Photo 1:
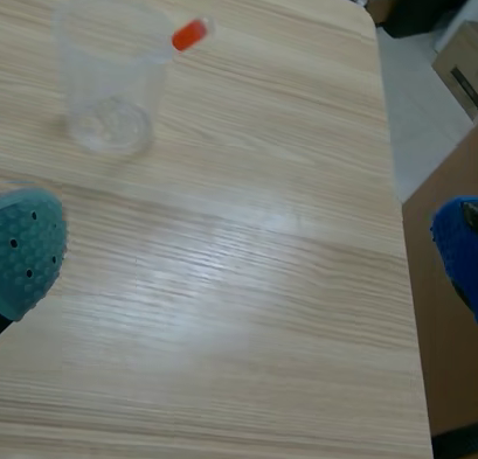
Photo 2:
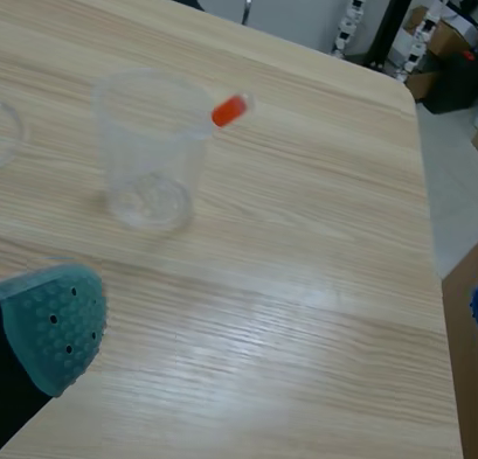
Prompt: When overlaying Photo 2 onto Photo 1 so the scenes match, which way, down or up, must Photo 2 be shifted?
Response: up

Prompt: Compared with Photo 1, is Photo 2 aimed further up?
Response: yes

